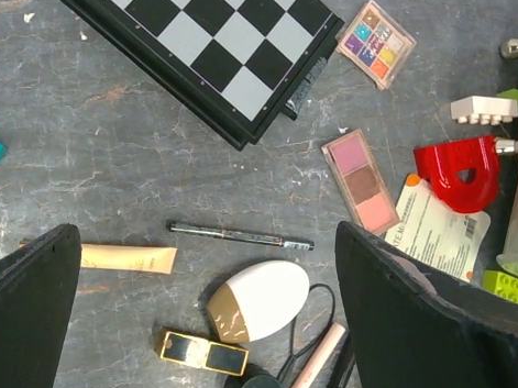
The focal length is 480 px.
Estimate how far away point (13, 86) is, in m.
0.40
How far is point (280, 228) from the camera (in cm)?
45.4
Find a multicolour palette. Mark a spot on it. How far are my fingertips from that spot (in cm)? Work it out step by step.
Where the fingertips would meet: at (205, 232), depth ≈ 14.9 cm
Multicolour palette: at (377, 44), depth ≈ 50.5 cm
Ahead = object depth - fingertip depth = 50.5 - 14.9 = 35.6 cm
Right of the fingertips ≈ 17.8 cm
Down from the fingertips ≈ -15.6 cm
Distance = √(ahead² + right² + down²) = √(35.6² + 17.8² + (-15.6)²) = 42.7 cm
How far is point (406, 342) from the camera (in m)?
0.09
